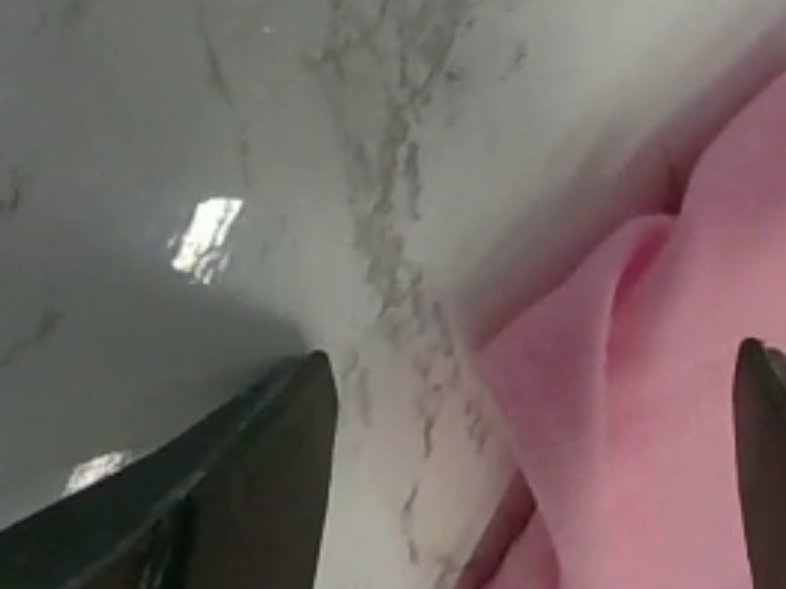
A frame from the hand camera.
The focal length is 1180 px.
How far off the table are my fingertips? 0.7 in
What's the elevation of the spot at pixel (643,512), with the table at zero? 0.7 in
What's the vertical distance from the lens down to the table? 4.0 in
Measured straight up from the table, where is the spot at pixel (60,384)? 0.0 in
